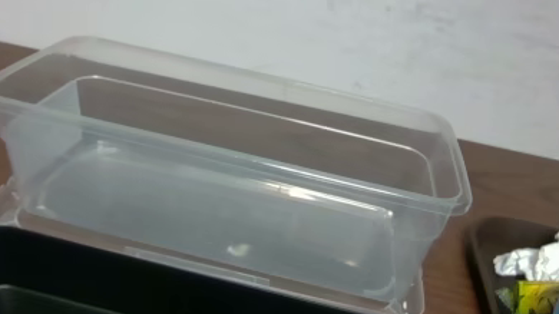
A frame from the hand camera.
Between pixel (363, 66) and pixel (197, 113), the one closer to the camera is pixel (197, 113).
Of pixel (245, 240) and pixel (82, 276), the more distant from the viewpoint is pixel (245, 240).
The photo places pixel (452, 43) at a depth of 22 inches.
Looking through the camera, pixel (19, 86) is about 13 inches away.
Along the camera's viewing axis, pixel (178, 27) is 23 inches out.
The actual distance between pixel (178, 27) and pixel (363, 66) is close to 9 inches.
